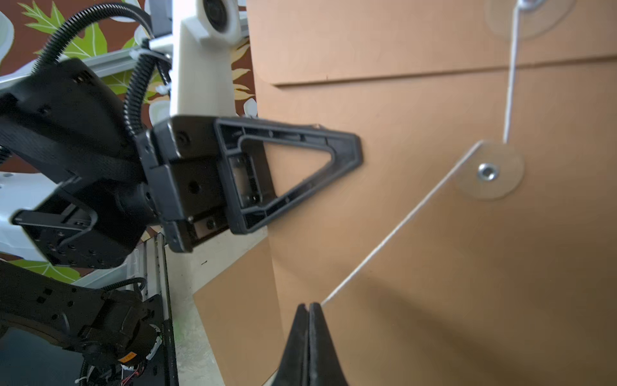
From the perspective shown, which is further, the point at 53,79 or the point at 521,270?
the point at 53,79

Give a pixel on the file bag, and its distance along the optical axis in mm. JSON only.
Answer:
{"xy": [451, 284], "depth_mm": 112}

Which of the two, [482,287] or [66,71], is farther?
[66,71]

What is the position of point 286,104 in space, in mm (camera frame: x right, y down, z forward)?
(-11, -46, 120)

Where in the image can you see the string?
(399, 226)

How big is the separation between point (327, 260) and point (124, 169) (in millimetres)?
154

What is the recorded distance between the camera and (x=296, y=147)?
125 millimetres

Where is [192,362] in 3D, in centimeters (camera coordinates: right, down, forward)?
(-21.4, 29.3, 40.1)

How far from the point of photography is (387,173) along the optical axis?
0.357 ft

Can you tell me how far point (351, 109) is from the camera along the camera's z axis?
10.7cm

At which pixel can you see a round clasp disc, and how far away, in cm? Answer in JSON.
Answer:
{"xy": [487, 172], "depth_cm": 9.1}

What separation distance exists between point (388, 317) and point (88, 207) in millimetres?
223

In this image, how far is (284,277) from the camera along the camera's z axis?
16.4 cm

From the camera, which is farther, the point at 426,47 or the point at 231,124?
the point at 231,124

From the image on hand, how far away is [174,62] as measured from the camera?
12.7 centimetres

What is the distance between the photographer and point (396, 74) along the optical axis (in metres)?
0.094

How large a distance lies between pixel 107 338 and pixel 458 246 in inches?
18.46

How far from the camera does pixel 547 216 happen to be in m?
0.086

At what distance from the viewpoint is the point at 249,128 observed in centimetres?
12.1

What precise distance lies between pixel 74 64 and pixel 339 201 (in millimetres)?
186
